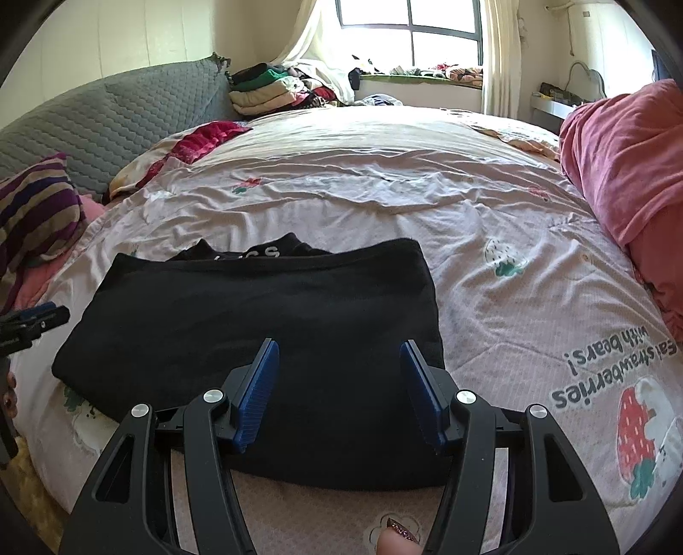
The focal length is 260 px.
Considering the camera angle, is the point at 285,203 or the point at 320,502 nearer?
the point at 320,502

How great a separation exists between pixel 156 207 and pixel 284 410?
0.598 m

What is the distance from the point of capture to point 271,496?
0.118 meters

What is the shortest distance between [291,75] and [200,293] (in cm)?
204.2

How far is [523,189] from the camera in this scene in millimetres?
382

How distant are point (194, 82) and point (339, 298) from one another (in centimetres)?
172.0

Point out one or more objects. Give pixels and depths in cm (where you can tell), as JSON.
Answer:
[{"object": "red cloth", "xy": [205, 136], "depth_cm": 87.2}, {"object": "garment", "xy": [256, 307], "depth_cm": 22.3}, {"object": "rumpled pink blanket", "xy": [619, 170]}, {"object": "grey quilted headboard", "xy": [107, 119]}]

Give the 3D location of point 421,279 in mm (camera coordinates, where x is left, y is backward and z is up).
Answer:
(-72, -221, 0)

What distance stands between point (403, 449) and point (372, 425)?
0.025 metres

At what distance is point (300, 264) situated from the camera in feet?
0.931

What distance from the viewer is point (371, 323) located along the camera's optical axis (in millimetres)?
199

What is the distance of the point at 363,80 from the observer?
2063mm

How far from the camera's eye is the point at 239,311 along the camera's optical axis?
22.3 centimetres

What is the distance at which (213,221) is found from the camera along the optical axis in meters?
0.394

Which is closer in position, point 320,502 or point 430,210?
point 320,502

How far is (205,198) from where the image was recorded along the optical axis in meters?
0.464

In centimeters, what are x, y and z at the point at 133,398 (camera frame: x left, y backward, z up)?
(16.5, -14.5, -9.5)

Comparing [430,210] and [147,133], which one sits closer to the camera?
[430,210]
